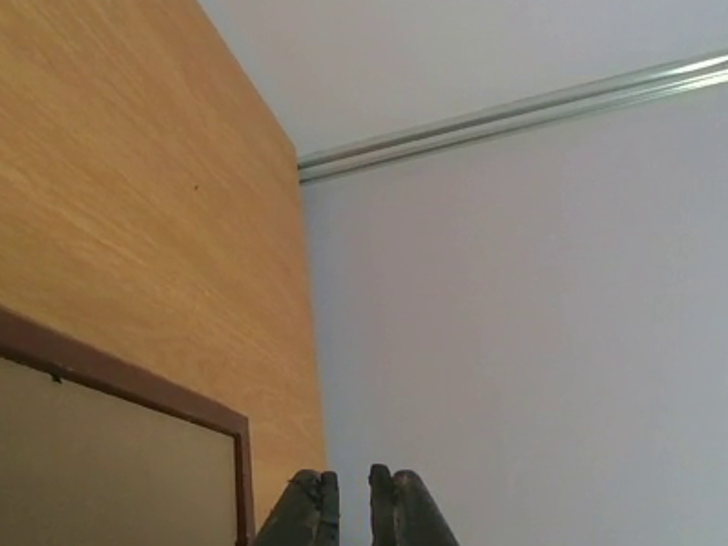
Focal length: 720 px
**Depth comparison between pixel [584, 490] and pixel [218, 377]: which is farther?**
pixel [584, 490]

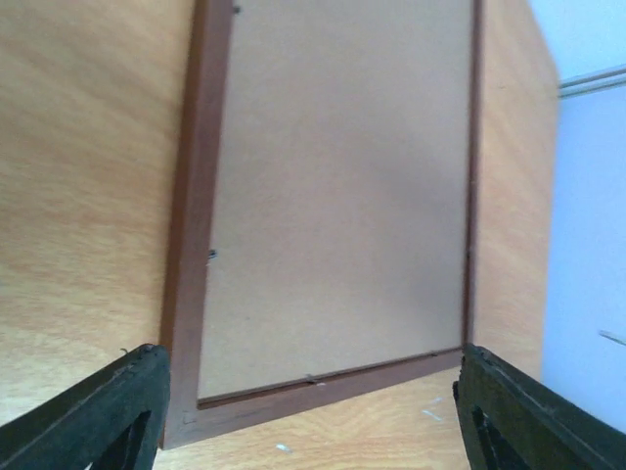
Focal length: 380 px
**Depth comparison between pixel [419, 357] and pixel [36, 307]: which is farther?**
pixel [419, 357]

